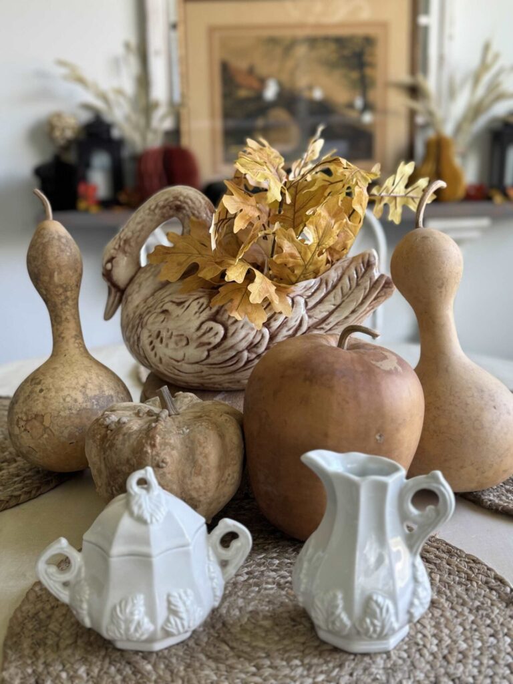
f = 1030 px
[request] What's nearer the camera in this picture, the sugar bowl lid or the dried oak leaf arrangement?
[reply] the sugar bowl lid
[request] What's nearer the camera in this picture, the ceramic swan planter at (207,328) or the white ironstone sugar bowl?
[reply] the white ironstone sugar bowl
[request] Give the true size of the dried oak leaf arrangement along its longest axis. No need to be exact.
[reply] approximately 26 centimeters
